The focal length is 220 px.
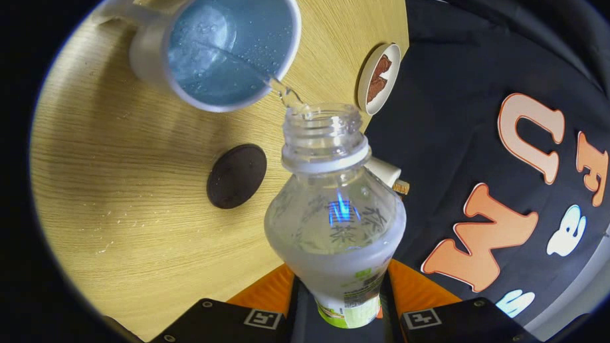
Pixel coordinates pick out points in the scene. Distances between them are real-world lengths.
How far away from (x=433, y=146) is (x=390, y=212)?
623 millimetres

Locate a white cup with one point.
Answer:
(233, 42)

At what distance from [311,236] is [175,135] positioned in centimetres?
21.3

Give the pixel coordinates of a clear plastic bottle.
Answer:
(336, 219)

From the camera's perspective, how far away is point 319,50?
299 millimetres

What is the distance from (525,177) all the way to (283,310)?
2.583 ft

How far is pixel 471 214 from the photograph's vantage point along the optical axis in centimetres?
50.5

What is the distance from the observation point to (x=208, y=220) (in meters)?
0.321

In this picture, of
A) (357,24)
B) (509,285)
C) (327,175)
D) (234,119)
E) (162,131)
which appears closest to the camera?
(327,175)

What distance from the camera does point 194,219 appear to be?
0.295 metres

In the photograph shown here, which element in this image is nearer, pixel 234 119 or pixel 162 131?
pixel 162 131

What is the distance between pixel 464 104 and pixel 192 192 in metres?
0.777

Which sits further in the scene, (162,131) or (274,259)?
(274,259)

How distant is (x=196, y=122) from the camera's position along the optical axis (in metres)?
0.226

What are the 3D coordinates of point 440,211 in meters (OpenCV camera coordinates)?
(0.398, 0.141, 0.552)

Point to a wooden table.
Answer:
(113,185)

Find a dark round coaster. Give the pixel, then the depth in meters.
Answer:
(236, 175), 0.324 meters

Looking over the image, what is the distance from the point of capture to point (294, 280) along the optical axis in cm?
11.6

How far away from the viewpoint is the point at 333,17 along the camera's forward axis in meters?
0.266

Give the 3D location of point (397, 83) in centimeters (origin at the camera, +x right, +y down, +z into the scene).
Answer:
(30.9, -35.4, 64.8)

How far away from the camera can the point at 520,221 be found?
0.418 metres
